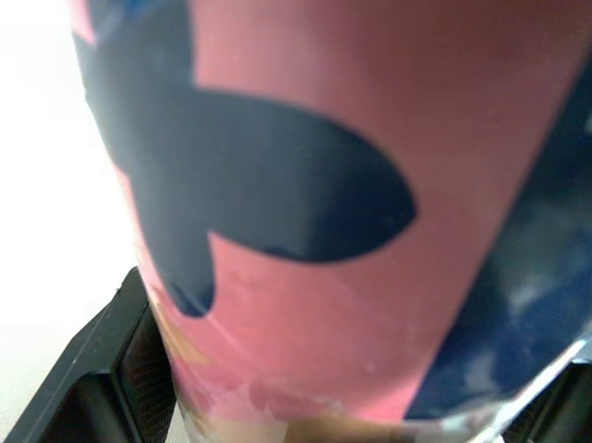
viewer distance to pixel (517, 430) = 6.8 centimetres
pixel (119, 320) observed depth = 6.5 centimetres
est. distance pixel (118, 307) to pixel (194, 97) = 4.5 centimetres
far object pixel (259, 156) vs pixel (165, 362) = pixel (165, 362)
pixel (301, 19) distance from lens = 3.6 centimetres
sensor-to-pixel (194, 97) distance = 4.2 centimetres
pixel (118, 307) camera depth = 6.8 centimetres
